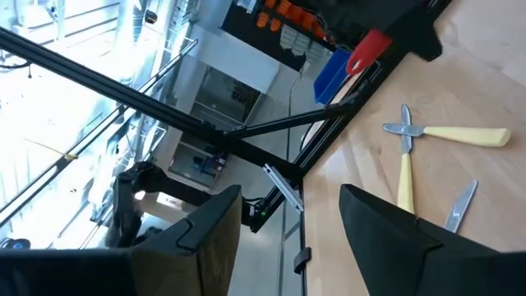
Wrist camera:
(1) If the gripper pushed the pale yellow handle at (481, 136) sideways away from itself, which way would the pale yellow handle slide, left or right, from the camera's view?
a) right
b) left
Solution: a) right
(2) To line up the gripper with the pale yellow handle, which way, right or left, should the pale yellow handle be moved in the camera's view?
a) left
b) right
Solution: a) left
